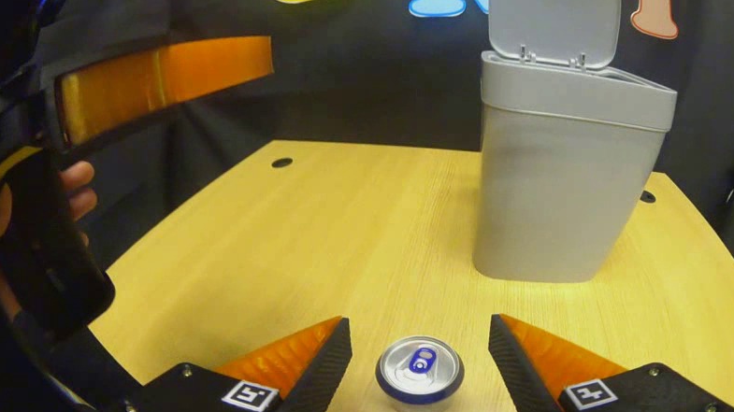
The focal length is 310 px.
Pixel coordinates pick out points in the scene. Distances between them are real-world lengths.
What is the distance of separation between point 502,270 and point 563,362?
27.5cm

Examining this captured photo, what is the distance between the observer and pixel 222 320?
330mm

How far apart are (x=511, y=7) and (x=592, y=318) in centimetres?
46.3

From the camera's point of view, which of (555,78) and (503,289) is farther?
(503,289)

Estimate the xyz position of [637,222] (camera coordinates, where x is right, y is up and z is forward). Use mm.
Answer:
(474, -42, 368)

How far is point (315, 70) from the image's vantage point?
2.145 feet

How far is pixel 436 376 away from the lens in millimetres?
169

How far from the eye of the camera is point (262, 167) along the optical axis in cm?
71.1

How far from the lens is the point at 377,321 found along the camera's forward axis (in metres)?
0.318

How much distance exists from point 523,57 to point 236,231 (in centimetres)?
55.4

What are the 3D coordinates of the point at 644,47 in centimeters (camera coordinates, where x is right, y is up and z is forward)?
(56.1, 38.5, 32.5)

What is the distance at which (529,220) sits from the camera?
28.5 cm

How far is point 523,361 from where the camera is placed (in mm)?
90

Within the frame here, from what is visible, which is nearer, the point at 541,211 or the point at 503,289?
the point at 541,211

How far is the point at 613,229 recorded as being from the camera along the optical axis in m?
0.253

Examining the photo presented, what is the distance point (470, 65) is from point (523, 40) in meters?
0.225

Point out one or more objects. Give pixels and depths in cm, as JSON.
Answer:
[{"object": "wooden table", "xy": [305, 241], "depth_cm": 45.9}, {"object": "pop can", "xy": [420, 375], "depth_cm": 17.1}, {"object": "grey desktop bin", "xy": [557, 177], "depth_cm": 24.2}]

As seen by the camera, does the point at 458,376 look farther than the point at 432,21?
No
